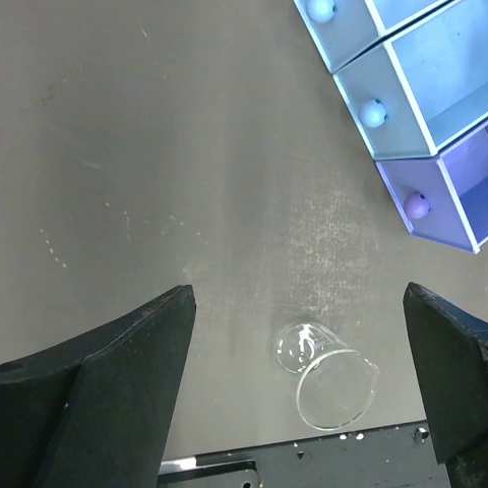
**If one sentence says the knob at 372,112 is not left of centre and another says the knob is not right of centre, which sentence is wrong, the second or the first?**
the second

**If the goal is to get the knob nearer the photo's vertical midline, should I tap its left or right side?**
right

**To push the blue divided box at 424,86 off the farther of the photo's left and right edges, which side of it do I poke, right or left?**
right

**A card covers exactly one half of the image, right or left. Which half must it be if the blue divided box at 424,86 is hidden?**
right

